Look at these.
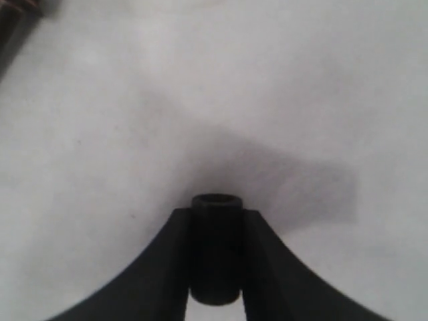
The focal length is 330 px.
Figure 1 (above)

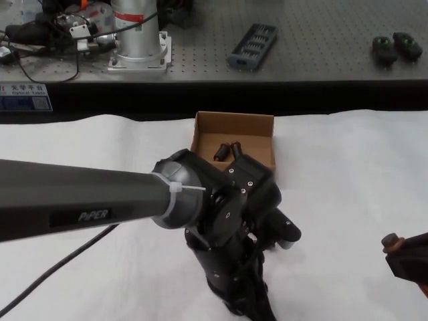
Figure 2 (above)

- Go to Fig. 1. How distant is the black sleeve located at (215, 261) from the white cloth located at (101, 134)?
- 5.6 cm
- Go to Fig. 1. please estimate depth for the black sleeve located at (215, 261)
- 10.2 cm
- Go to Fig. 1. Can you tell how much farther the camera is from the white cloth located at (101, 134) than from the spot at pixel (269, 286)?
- 3.9 cm
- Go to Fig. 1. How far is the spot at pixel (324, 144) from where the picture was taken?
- 11.9 cm
